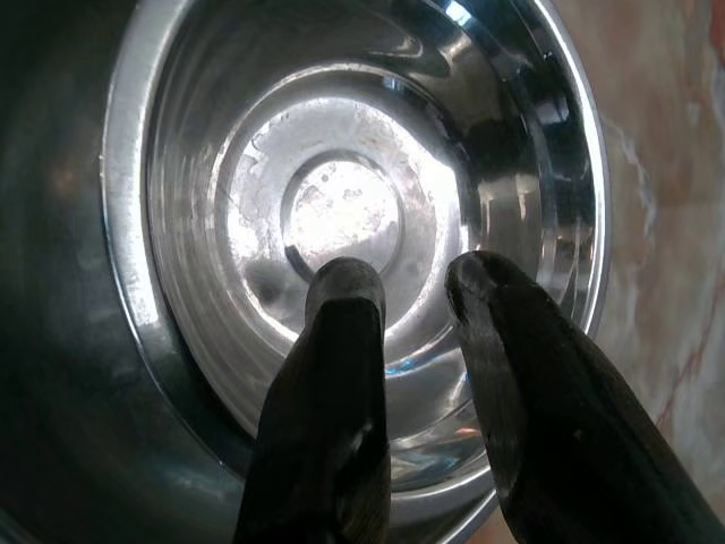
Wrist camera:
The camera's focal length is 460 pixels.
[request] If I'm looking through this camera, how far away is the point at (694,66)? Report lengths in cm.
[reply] Around 31 cm
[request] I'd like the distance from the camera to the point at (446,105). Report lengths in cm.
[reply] Around 15 cm
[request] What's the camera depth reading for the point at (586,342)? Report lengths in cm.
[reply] Around 7 cm
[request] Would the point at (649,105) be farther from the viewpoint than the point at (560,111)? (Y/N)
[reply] Y
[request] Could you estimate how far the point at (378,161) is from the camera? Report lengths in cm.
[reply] Around 15 cm
